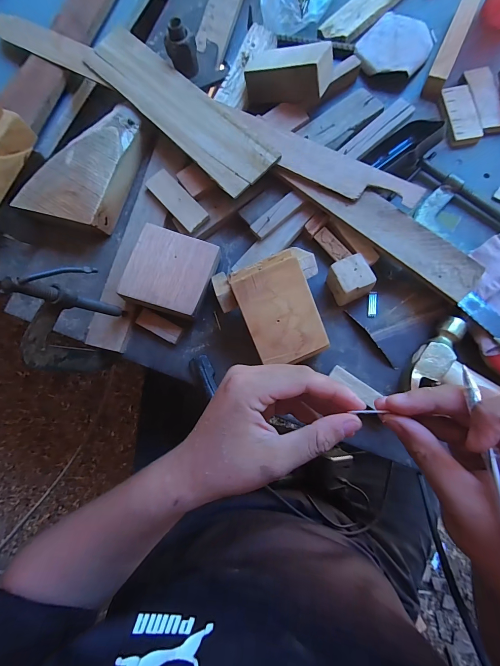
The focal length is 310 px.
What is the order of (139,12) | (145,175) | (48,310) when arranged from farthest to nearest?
(139,12)
(145,175)
(48,310)

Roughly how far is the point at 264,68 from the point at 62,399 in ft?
3.527

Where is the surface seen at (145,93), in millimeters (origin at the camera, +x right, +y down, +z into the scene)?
(-134, -308, 398)

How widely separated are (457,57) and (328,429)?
51.4 centimetres

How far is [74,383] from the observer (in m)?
1.049

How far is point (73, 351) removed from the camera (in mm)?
332

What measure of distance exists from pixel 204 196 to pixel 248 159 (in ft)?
0.227

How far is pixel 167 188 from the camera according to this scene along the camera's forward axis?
39.0 cm

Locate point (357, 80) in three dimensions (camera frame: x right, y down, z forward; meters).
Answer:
(0.146, -0.343, 0.422)

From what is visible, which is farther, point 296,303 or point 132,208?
point 132,208

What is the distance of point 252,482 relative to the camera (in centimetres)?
20.3

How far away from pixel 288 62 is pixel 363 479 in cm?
56.5

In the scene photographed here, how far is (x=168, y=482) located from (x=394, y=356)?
256 mm

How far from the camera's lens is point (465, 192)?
0.361m

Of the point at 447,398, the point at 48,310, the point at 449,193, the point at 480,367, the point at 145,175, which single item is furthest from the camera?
the point at 145,175

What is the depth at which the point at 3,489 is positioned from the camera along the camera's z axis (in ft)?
3.103

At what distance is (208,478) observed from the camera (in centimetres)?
20.7

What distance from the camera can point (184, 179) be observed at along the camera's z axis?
389mm

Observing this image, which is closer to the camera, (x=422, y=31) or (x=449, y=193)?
(x=449, y=193)

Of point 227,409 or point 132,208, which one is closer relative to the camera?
point 227,409

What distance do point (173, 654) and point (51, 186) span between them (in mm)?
453

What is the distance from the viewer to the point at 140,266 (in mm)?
348

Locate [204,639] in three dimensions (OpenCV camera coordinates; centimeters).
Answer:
(-2.7, 18.0, 18.2)
